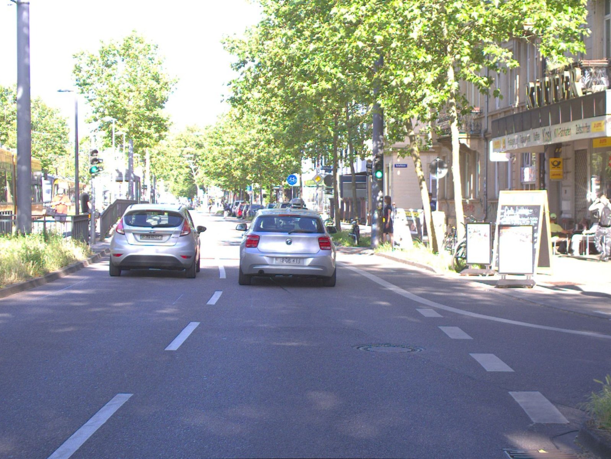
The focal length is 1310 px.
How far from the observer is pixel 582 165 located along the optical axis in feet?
134

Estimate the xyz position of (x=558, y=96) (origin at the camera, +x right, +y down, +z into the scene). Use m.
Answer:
(7.40, -3.86, 38.36)

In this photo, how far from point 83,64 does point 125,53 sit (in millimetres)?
2391

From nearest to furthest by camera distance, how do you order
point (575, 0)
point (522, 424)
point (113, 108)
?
point (522, 424) → point (575, 0) → point (113, 108)

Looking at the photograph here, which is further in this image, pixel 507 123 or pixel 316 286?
pixel 507 123

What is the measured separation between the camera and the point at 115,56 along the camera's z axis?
2825 inches

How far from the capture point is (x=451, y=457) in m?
8.02

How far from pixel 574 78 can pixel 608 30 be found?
283 centimetres

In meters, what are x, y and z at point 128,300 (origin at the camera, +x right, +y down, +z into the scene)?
(-2.68, 1.06, 19.76)

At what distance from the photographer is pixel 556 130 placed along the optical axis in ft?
122

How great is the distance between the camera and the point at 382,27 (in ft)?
99.6

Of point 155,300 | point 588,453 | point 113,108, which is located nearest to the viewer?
point 588,453

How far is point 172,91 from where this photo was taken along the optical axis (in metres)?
70.2

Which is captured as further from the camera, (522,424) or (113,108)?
(113,108)

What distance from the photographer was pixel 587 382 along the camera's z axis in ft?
37.6

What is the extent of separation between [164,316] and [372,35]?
14.7m

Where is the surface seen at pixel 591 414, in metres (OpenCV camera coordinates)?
(1.89, 1.21, 8.66)

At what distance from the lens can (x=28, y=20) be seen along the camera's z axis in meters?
30.2

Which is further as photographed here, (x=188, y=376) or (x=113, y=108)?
(x=113, y=108)

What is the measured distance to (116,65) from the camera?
2854 inches

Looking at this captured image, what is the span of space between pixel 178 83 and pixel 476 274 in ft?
143

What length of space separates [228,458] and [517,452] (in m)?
1.81

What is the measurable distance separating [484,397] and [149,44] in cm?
6483
